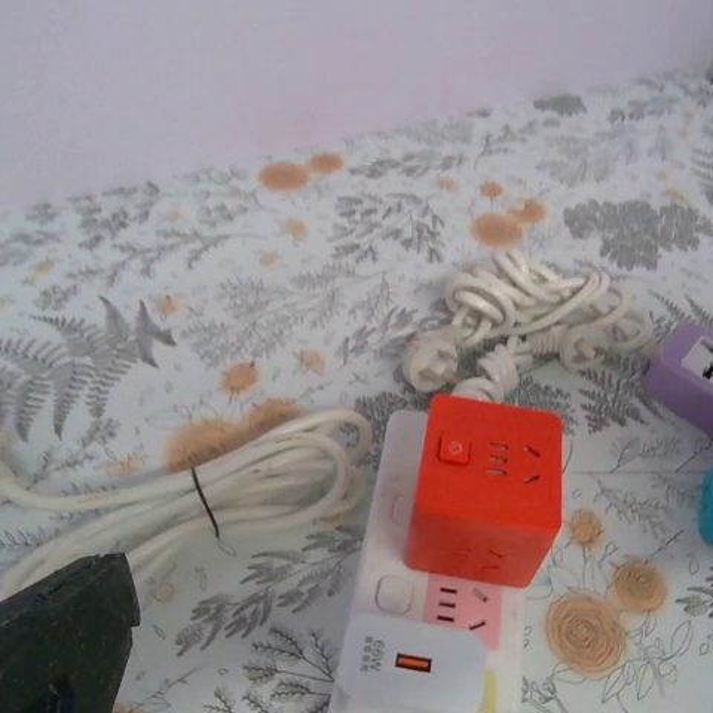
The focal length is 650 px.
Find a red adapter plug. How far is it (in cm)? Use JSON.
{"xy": [483, 528], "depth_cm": 25.6}
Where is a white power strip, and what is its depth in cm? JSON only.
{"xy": [400, 667], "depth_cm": 22.3}
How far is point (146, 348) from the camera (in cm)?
40.4
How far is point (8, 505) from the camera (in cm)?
33.0
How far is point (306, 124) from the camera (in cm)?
54.4
